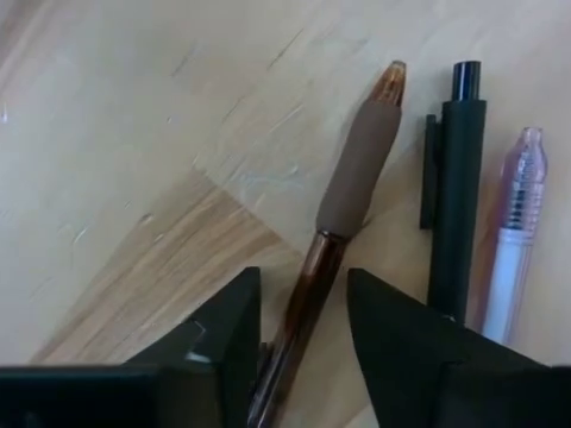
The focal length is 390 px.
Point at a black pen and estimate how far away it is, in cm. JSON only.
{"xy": [455, 190], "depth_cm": 8.8}
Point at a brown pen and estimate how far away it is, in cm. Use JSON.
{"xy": [356, 167], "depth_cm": 8.8}
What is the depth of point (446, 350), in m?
0.06
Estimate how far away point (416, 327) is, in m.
0.07
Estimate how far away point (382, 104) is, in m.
0.09
